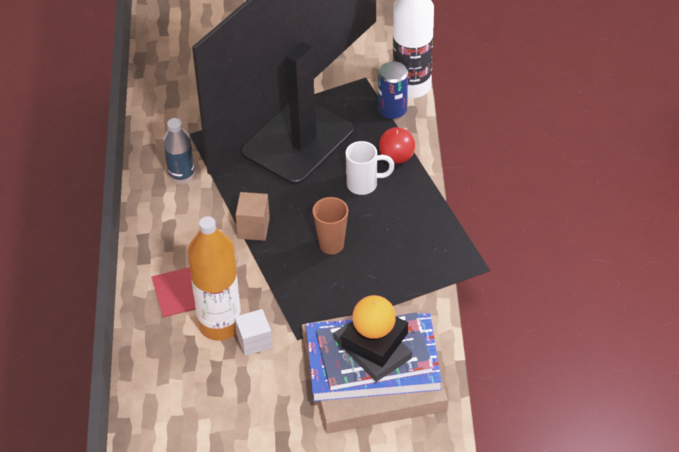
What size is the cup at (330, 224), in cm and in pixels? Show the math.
True size ≈ 11.9 cm
Endpoints: (330, 197), (330, 253)
Size in the image = 253 - 197 = 56 px
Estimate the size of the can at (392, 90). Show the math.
True size ≈ 13.0 cm
Endpoints: (392, 61), (392, 118)
Size in the image = 118 - 61 = 57 px
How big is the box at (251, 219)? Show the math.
True size ≈ 9.7 cm
Endpoints: (250, 238), (254, 193)
Size in the image = sqrt((254 - 250)^2 + (238 - 193)^2) = 45 px
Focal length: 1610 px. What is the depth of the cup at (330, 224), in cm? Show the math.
Distance = focal length * true size / size in the image = 1610 * 11.9 / 56 = 342.1 cm
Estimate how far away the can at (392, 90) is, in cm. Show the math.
Distance = focal length * true size / size in the image = 1610 * 13.0 / 57 = 367.2 cm
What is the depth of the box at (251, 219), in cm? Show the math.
Distance = focal length * true size / size in the image = 1610 * 9.7 / 45 = 347.0 cm
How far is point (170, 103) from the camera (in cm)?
366.0
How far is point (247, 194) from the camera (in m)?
3.37
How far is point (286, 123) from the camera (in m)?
3.59
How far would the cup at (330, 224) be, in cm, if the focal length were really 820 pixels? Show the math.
Distance = focal length * true size / size in the image = 820 * 11.9 / 56 = 174.2 cm
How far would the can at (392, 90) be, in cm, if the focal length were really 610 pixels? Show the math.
Distance = focal length * true size / size in the image = 610 * 13.0 / 57 = 139.1 cm
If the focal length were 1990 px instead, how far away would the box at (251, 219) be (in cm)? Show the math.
Distance = focal length * true size / size in the image = 1990 * 9.7 / 45 = 429.0 cm
